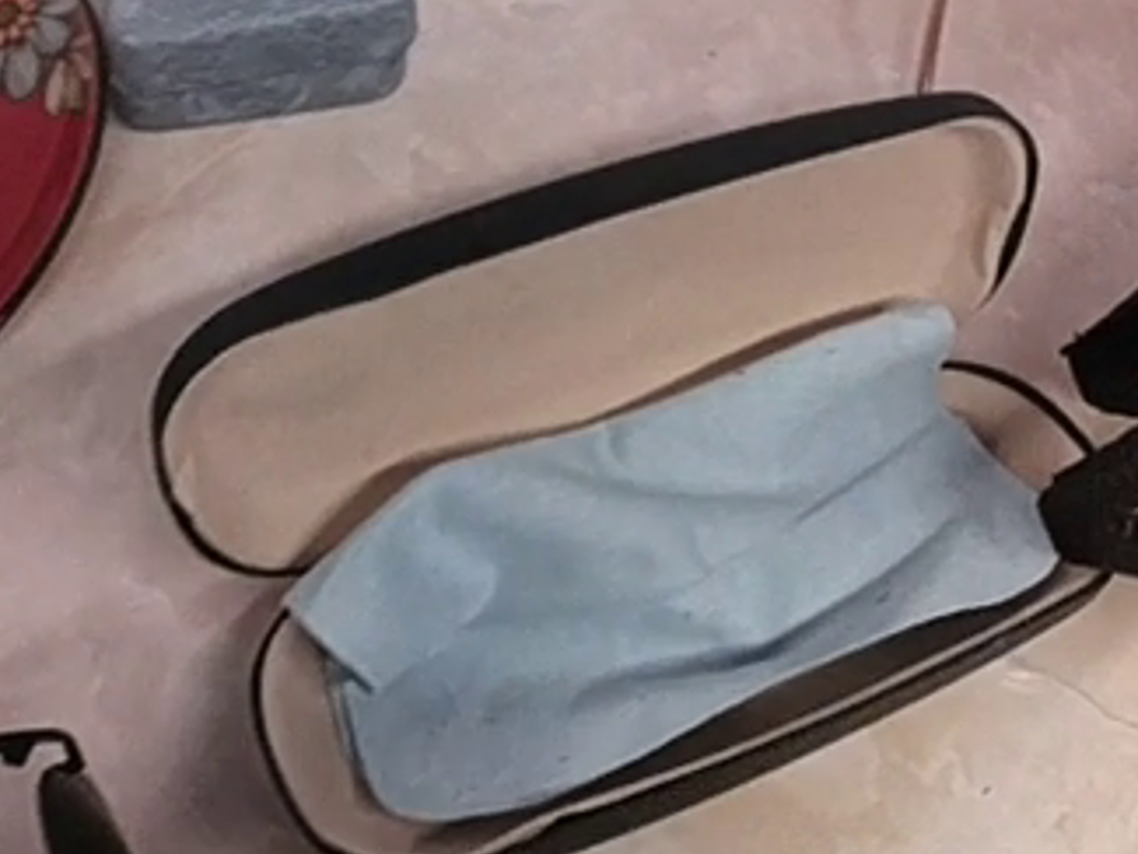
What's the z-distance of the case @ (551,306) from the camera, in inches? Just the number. 7.7
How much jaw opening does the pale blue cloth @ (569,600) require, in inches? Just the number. 2.1
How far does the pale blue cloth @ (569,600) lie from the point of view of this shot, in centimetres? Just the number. 20.6
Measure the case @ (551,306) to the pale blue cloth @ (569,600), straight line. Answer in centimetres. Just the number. 4.9
